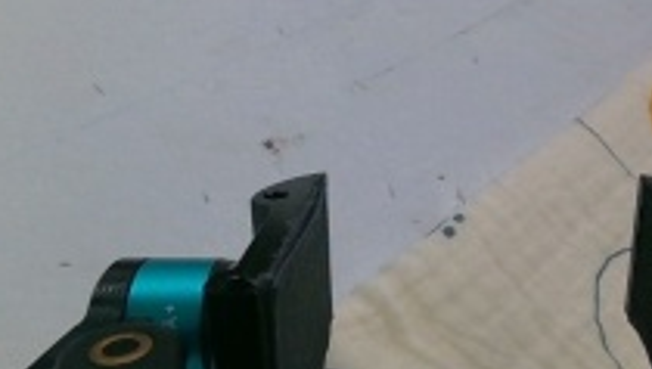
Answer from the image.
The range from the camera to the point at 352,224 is 19cm.
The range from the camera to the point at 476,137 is 22cm.
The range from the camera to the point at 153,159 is 20cm.
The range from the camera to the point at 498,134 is 22cm.
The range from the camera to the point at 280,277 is 8cm.
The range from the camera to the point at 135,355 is 7cm.
